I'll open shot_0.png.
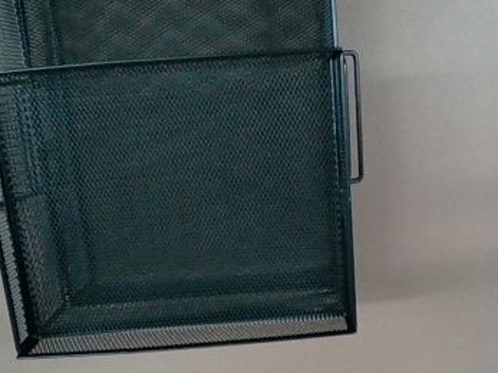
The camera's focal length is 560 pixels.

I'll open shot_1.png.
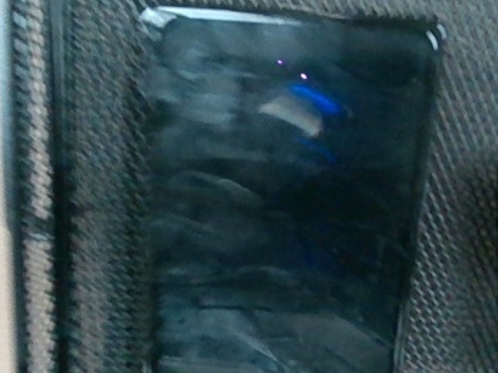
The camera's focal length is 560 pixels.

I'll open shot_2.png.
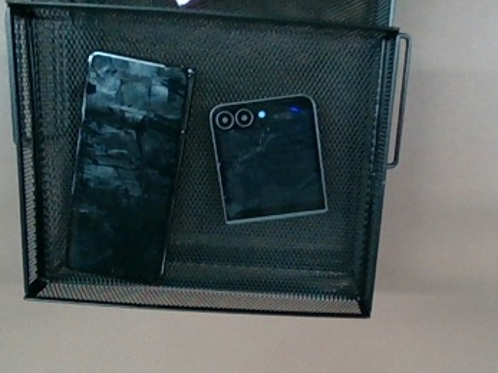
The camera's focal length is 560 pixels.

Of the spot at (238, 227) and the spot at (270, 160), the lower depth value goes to the spot at (270, 160).
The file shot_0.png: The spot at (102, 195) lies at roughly 532 millimetres from the camera.
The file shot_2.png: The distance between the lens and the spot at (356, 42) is 385 millimetres.
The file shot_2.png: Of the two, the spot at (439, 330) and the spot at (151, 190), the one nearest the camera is the spot at (151, 190).
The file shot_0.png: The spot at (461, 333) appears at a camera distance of 543 millimetres.
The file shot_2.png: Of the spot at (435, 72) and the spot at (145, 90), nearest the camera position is the spot at (145, 90).
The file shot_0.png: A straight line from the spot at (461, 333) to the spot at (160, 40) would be 408 millimetres long.
